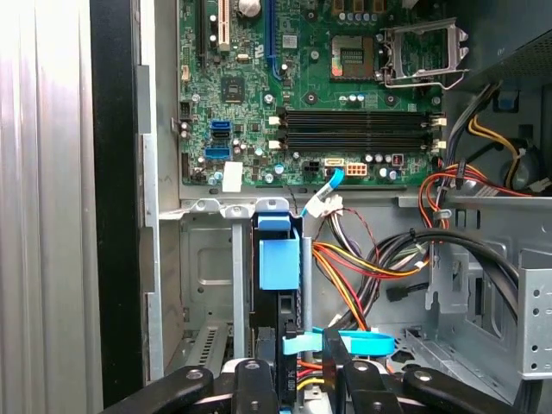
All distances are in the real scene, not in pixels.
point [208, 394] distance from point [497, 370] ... 9.8 in
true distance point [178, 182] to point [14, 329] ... 8.6 in
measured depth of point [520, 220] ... 8.9 in
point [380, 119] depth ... 12.3 in
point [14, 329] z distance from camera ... 12.9 in
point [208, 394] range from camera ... 3.9 in
